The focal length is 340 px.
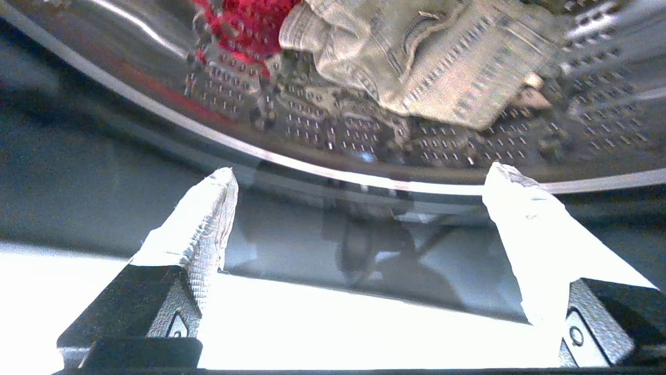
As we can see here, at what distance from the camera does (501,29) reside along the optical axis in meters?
0.311

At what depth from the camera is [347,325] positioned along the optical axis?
607 millimetres

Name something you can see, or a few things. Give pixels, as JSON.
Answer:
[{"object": "laundry", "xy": [417, 58]}, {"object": "drum", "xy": [333, 135]}]

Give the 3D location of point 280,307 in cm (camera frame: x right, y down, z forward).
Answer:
(-10.0, 21.5, 61.0)

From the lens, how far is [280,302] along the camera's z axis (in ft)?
2.004

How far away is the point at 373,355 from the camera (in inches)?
23.51

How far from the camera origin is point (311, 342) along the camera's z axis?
599mm

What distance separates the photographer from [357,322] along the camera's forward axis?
1.995ft

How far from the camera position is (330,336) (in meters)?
0.602

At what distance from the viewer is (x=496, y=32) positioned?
0.312 m

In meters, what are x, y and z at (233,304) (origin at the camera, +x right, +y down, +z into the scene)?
(-0.184, 0.209, 0.607)
